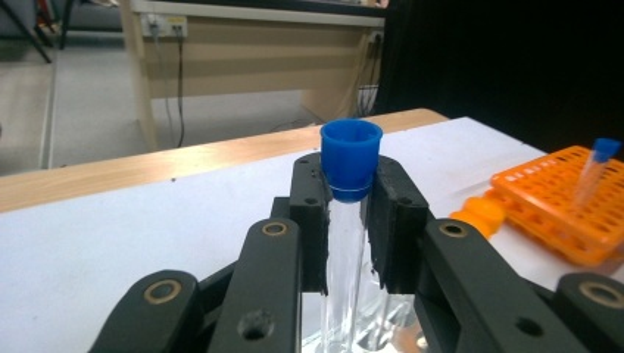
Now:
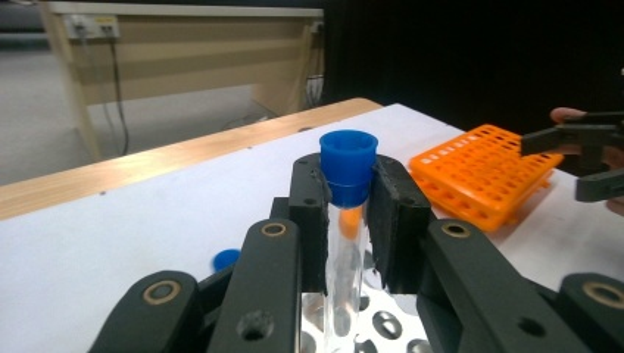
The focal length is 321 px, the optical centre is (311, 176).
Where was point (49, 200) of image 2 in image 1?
[123, 182]
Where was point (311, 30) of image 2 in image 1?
[369, 39]
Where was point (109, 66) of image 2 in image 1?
[175, 64]
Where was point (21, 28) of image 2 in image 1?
[101, 28]
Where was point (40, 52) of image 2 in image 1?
[115, 49]
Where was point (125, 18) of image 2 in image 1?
[194, 19]
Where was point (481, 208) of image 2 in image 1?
[581, 237]
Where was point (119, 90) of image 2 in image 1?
[181, 86]
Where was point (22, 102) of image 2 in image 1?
[95, 93]
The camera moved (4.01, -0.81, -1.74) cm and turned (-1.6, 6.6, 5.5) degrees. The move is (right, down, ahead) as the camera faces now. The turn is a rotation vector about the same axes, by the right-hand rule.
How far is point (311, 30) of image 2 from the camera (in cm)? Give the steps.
Match in image 1: (369, 39)
Lens distortion: small
Without the rotation = (369, 39) rotated by (1.6, -6.6, -5.5) degrees = (318, 27)
Disparity in x = 318 - 311 = 7 px, too small to triangulate
Depth: about 180.4 cm
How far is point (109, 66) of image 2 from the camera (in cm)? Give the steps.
Match in image 1: (175, 64)
Lens distortion: small
Without the rotation = (175, 64) rotated by (1.6, -6.6, -5.5) degrees = (116, 63)
Disparity in x = 116 - 109 = 7 px, too small to triangulate
Depth: about 131.6 cm
